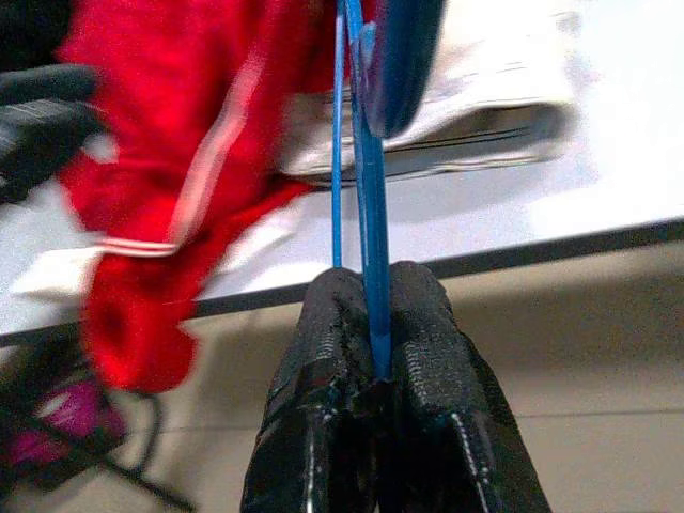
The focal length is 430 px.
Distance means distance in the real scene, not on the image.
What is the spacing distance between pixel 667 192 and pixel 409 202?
13.2 cm

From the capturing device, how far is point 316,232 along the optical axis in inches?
11.34

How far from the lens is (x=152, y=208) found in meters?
0.300

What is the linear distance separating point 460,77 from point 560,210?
10.1cm

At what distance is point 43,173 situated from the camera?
0.528 feet

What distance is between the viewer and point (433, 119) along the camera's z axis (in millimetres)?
247

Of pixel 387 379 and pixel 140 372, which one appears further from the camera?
pixel 140 372

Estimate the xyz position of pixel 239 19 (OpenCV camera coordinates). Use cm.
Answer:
(-6.5, -14.6, 27.6)

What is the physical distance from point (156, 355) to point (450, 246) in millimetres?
187

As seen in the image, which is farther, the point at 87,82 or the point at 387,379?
the point at 87,82

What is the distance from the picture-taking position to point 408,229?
258 mm

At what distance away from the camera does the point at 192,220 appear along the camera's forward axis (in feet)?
0.910

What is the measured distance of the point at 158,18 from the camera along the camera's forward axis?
0.286m

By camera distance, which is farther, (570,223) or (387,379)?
(570,223)

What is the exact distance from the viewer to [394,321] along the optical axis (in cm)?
7.3

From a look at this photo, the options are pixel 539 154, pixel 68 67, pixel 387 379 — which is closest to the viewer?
pixel 387 379

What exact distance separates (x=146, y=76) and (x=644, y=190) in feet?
0.969

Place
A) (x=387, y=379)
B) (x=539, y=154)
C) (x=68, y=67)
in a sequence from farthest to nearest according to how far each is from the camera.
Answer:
(x=539, y=154) → (x=68, y=67) → (x=387, y=379)

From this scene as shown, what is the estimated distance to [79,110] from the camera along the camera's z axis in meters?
0.162

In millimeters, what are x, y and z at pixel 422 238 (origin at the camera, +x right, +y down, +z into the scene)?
(46, -6, 248)

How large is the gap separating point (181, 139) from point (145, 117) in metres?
0.025

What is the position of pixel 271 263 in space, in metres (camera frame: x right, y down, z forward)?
(-0.045, 0.009, 0.283)
